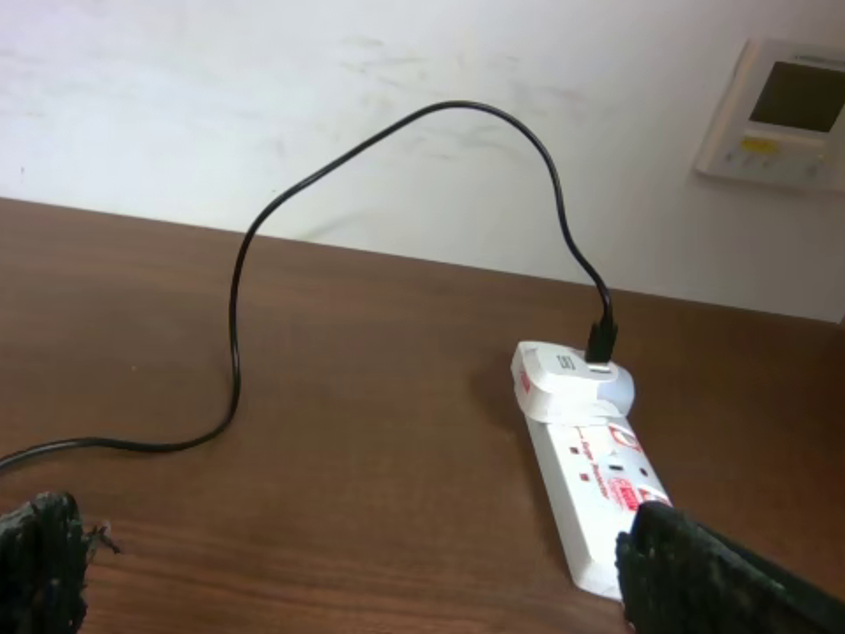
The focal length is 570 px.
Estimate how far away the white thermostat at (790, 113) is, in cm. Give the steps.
Actual size ≈ 12.6 cm
Edge pixels: (780, 184), (801, 45)
Apparent size = √((801 - 780)² + (184 - 45)²) = 141 px
Distance from the camera = focal length × actual size / apparent size = 570 × 12.6 / 141 = 50.9 cm
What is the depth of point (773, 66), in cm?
50.8
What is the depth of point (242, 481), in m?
0.32
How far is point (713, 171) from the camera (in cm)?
56.0
